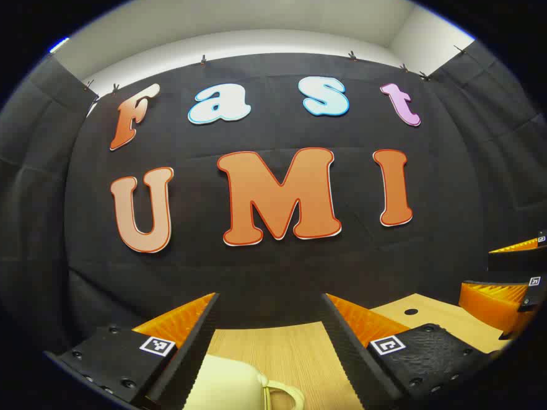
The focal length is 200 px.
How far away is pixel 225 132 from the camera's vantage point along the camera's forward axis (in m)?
0.61

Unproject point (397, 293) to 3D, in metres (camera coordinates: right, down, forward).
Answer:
(0.493, 0.389, 0.597)

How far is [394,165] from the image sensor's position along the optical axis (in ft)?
1.98

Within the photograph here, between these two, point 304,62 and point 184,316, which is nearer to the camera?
point 184,316

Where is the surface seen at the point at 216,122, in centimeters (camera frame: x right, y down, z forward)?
(-19.5, -32.3, 61.2)

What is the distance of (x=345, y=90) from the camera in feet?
2.09

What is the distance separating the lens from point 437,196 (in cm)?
60.6

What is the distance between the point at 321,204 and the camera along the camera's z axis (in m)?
0.61

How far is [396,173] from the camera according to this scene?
0.60 meters

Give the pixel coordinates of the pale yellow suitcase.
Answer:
[227,396]

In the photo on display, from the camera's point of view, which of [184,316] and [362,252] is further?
[362,252]

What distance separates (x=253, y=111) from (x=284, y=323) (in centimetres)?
87.0

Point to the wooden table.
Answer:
[276, 349]

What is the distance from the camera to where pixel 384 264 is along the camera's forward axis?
2.043 ft

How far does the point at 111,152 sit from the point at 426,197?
1277mm

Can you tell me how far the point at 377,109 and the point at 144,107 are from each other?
95.8 cm

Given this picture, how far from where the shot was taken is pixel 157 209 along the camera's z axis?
1.928 ft

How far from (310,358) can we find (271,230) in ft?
1.62
